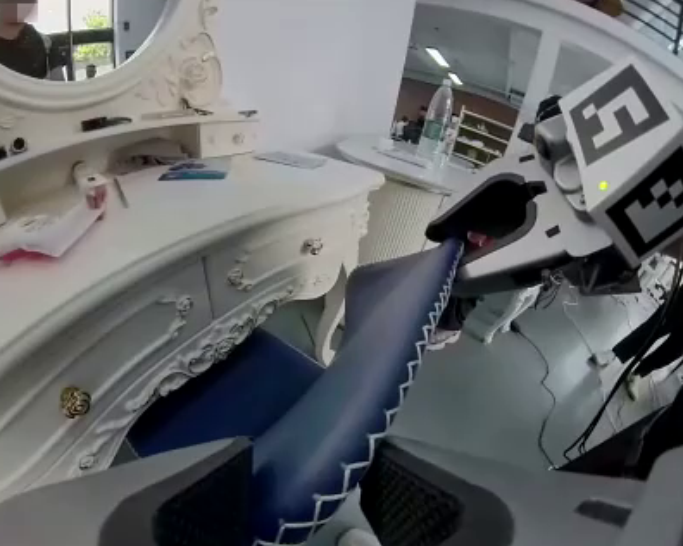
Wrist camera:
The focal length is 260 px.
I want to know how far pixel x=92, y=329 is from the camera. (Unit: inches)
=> approximately 6.5 inches
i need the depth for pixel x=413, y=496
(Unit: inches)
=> approximately 2.3 inches
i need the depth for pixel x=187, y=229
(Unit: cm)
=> approximately 25.5 centimetres
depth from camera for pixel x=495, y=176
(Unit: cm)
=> approximately 19.5 centimetres
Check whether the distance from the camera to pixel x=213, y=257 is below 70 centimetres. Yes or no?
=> yes
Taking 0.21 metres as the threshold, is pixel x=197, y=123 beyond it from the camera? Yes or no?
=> yes
